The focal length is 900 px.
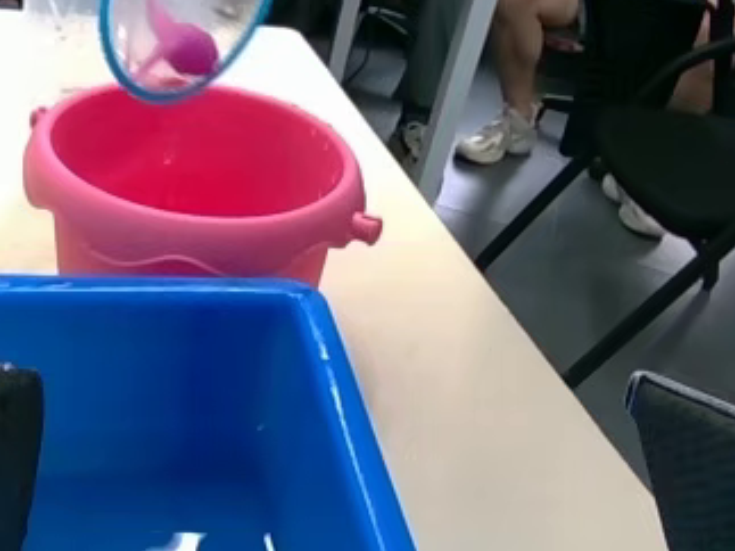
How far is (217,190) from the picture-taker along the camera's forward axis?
1.181 ft

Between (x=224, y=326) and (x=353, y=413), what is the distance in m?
0.054

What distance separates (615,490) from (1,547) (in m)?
0.286

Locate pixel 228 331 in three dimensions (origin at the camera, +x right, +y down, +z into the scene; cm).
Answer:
(-4.0, 1.6, 24.9)

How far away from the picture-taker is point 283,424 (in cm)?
24.9

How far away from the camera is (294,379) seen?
0.242 meters

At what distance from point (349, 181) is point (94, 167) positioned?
0.101 meters

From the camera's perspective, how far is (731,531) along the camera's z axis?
0.264 feet

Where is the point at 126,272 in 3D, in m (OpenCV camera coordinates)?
(-0.072, -0.001, 0.262)

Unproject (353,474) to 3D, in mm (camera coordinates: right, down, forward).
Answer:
(-4, 44, 196)

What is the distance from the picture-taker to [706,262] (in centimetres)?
125.3

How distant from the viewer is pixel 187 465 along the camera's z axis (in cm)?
26.3

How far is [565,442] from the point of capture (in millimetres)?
351

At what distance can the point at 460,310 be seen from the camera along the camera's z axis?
16.43 inches

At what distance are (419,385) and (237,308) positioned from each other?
0.137 metres

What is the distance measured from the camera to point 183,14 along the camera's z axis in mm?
308
